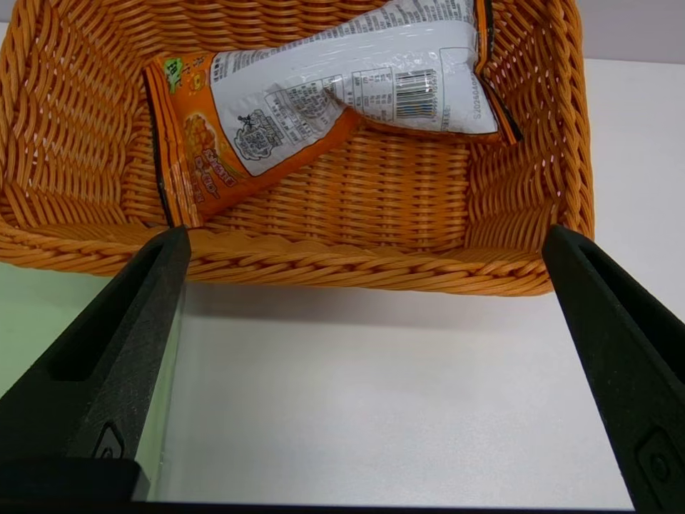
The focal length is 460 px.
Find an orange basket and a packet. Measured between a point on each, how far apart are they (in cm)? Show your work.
Orange basket: at (411, 213), depth ~ 29.4 cm
Packet: at (252, 108), depth ~ 23.9 cm
Offset in the image plane ~ 10.4 cm
Depth offset = 29.4 - 23.9 = 5.5 cm
Total distance = sqrt(offset in the image plane**2 + depth offset**2) = sqrt(10.4**2 + 5.5**2) = 11.8 cm
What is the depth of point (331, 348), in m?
0.29
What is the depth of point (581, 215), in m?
0.21
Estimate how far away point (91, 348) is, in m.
0.08
